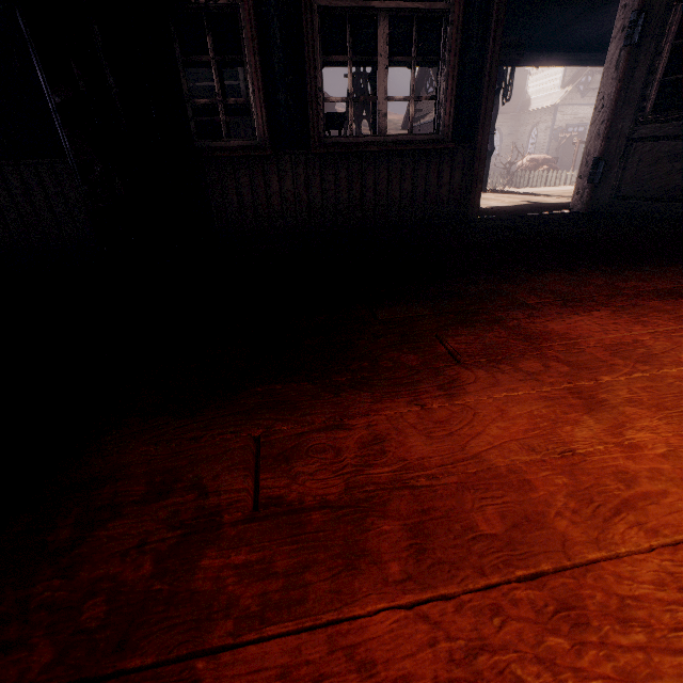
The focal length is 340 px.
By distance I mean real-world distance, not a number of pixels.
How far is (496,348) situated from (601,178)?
14.6ft

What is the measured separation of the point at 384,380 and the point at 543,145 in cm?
3344

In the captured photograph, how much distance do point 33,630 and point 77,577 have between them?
8 centimetres

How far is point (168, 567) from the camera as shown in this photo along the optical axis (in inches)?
25.9

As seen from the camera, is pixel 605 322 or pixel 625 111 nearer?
pixel 605 322

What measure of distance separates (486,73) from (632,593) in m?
4.56

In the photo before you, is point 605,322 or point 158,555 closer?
point 158,555

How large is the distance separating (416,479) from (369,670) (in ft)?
1.22

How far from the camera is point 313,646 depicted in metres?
0.54

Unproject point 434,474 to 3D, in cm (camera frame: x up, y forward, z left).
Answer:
(-32, 83, -23)

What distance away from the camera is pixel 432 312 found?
1724 millimetres

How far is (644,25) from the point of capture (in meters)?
3.61

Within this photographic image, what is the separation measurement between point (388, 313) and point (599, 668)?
139 centimetres

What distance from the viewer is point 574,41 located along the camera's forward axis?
6988 mm

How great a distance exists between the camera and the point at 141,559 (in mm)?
672

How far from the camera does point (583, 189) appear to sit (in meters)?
4.51

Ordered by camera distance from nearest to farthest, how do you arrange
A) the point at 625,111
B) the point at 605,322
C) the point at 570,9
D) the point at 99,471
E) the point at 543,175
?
the point at 99,471 < the point at 605,322 < the point at 625,111 < the point at 570,9 < the point at 543,175

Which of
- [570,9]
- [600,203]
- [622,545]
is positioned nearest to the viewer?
[622,545]

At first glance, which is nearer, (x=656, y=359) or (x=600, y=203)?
(x=656, y=359)

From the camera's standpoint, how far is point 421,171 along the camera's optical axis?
3951mm

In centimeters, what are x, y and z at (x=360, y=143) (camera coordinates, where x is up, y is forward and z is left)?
(213, 368, -20)

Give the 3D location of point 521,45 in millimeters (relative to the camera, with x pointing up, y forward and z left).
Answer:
(4681, 5398, -2843)

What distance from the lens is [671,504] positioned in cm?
73
